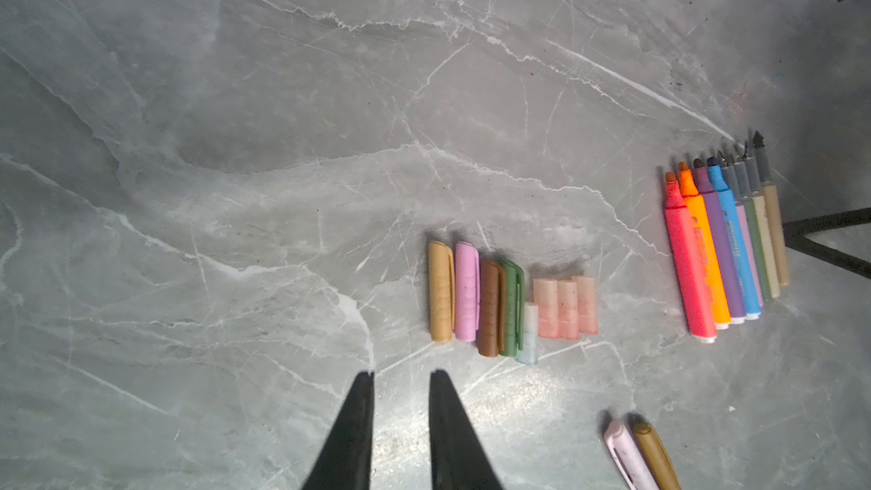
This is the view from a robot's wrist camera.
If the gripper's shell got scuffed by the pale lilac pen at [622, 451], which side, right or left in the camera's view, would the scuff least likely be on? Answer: Left
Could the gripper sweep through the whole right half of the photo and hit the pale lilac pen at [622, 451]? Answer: Yes
